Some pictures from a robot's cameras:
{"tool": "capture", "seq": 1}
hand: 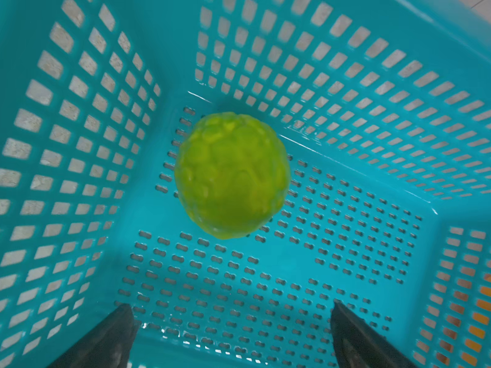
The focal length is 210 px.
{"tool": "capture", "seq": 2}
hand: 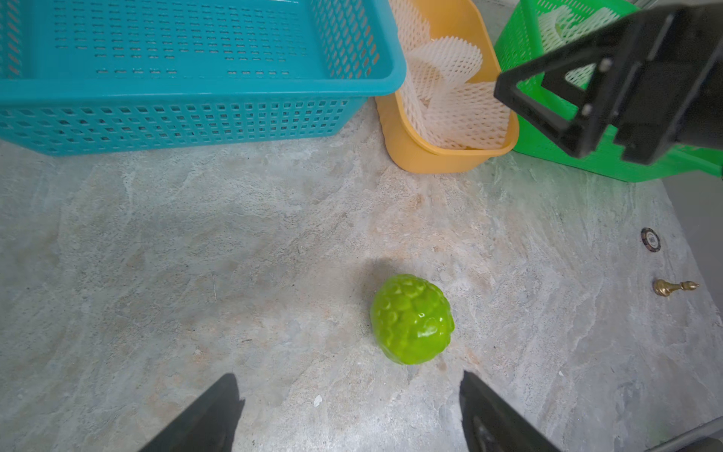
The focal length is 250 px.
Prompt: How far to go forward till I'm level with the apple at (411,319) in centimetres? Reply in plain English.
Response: 9.3 cm along the approach axis.

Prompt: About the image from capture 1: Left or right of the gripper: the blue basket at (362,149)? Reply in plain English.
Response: right

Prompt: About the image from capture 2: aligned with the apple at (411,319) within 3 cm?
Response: no

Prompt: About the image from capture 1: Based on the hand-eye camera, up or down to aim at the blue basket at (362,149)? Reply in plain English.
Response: Nudge it up.

